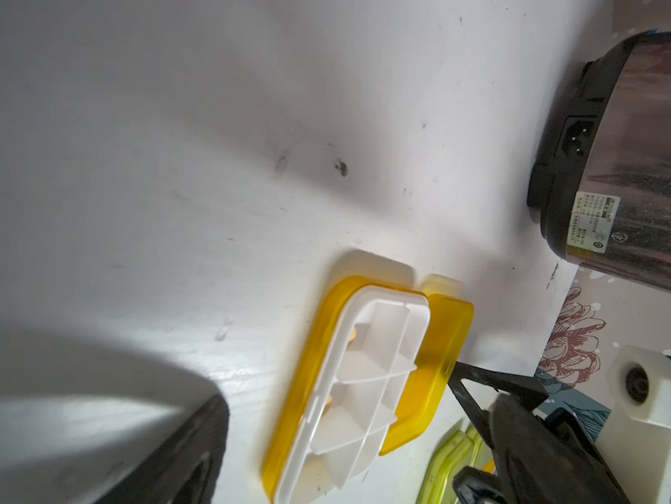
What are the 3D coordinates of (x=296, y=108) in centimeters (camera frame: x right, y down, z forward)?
(-1.1, -3.9, 8.2)

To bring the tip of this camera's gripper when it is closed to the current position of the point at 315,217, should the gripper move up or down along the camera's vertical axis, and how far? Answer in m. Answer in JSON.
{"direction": "up", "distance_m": 0.060}

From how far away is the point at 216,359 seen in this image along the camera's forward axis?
93 mm

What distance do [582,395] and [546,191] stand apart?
67.2 cm

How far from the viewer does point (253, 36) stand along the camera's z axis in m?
0.070

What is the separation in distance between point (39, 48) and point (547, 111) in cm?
28.3

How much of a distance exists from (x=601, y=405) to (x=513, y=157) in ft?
2.387

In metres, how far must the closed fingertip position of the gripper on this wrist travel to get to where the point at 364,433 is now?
0.041

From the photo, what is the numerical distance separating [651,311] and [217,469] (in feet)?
2.872

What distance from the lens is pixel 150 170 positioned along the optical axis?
0.066 metres

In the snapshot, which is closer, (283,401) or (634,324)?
(283,401)

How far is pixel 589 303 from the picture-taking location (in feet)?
2.127

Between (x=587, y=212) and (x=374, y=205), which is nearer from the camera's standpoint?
(x=374, y=205)

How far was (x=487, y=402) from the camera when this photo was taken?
0.351m

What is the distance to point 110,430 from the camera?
8.0cm

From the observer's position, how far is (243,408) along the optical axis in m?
0.106

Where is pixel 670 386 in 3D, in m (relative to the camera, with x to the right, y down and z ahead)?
(0.170, 0.064, 0.131)

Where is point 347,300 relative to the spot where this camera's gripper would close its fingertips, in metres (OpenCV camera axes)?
(-0.003, -0.031, 0.014)

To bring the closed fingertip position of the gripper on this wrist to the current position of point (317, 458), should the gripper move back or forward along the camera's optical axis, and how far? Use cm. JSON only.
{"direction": "forward", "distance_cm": 3.5}

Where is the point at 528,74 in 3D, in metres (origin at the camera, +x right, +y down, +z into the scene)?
(0.126, -0.108, 0.172)

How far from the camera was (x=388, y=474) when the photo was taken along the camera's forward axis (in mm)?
218

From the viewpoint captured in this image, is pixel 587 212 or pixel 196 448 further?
pixel 587 212

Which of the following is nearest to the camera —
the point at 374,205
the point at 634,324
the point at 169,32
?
the point at 169,32

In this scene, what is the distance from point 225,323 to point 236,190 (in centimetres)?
3.9

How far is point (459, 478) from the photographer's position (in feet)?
0.485

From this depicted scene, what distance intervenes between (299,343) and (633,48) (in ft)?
0.957

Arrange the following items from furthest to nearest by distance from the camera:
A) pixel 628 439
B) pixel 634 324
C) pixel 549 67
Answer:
1. pixel 634 324
2. pixel 549 67
3. pixel 628 439
